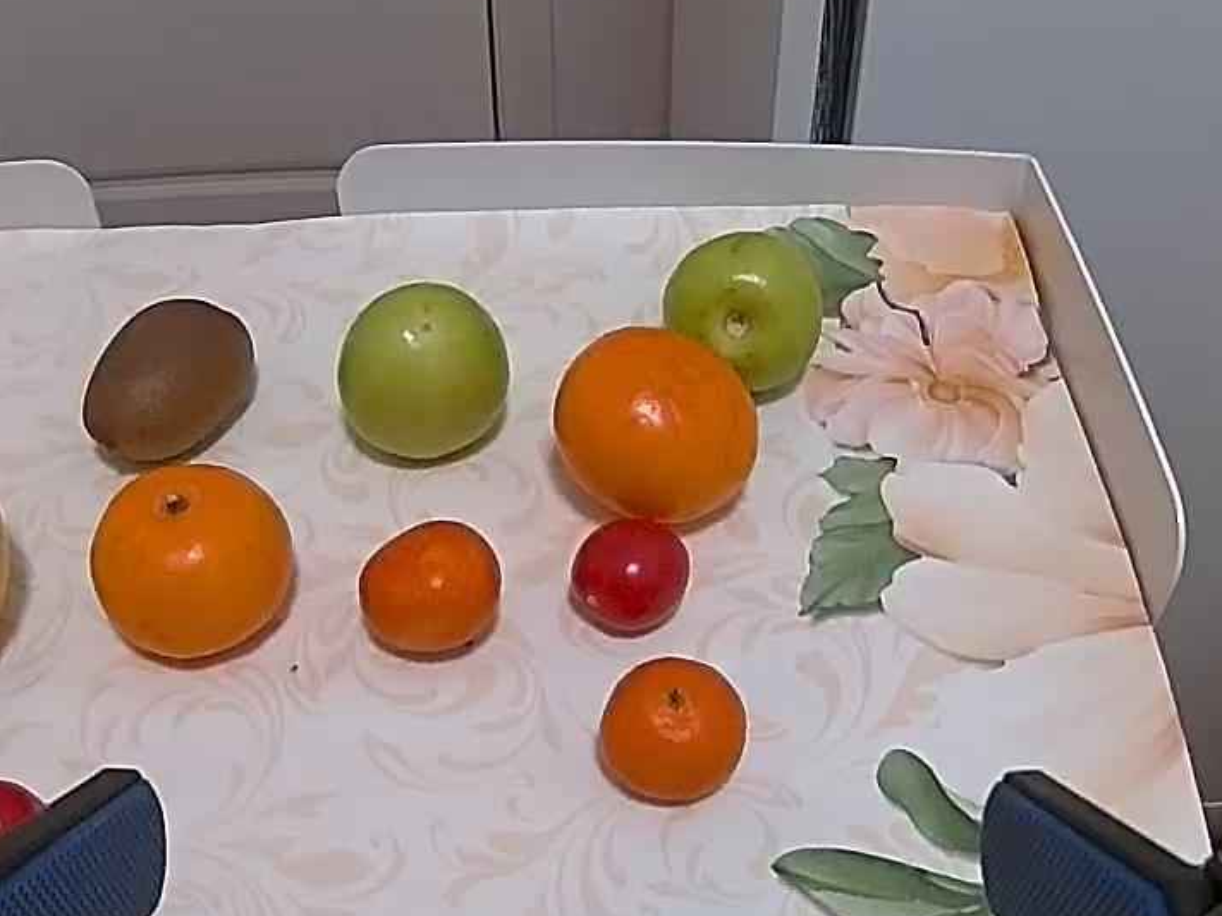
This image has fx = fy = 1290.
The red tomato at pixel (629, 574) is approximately 0.032 m in width.
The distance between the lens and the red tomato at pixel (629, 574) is 0.351 m.
